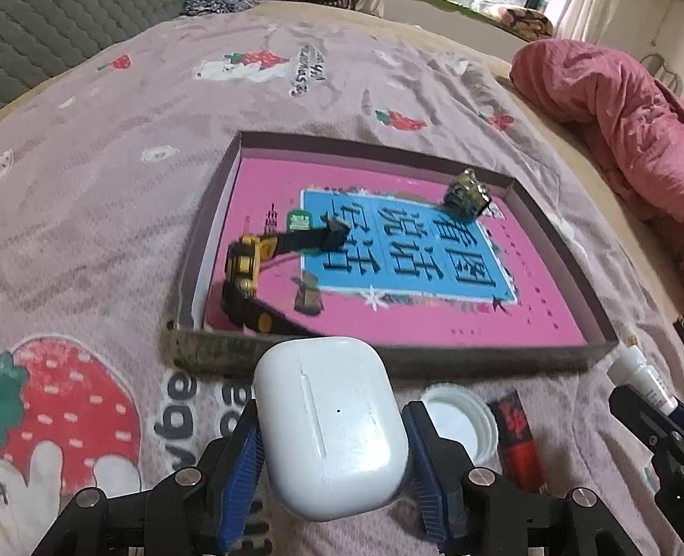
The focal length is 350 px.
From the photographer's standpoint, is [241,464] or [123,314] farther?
[123,314]

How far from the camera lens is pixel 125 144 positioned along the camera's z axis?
296mm

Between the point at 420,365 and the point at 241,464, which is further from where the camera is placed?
the point at 420,365

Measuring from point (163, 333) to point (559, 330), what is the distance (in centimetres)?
28.6

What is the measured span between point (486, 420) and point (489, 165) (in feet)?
1.212

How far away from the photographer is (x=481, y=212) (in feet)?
1.049

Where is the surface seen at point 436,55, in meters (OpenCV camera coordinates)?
(0.247, -0.601, 0.786)

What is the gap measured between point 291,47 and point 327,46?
7.9cm

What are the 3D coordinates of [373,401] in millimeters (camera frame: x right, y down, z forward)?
(9, 36, 99)

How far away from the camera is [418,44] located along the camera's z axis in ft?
3.222

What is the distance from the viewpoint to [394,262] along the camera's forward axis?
0.843 feet

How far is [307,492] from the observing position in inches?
3.17

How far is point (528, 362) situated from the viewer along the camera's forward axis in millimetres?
202

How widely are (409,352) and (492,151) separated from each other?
0.409 m

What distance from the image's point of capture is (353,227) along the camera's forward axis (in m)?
0.276

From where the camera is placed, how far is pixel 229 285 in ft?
0.560

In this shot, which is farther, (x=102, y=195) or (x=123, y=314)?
(x=102, y=195)

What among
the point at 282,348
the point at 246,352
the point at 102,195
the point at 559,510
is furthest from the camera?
the point at 102,195

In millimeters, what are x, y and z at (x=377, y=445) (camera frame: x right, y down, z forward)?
(10, 46, 90)

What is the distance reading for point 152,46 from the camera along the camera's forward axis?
495 mm

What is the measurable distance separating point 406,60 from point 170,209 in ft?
2.086

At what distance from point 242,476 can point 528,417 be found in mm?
192

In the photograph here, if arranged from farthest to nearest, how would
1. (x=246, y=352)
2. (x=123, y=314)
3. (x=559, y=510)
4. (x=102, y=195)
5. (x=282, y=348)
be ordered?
(x=102, y=195), (x=123, y=314), (x=246, y=352), (x=282, y=348), (x=559, y=510)
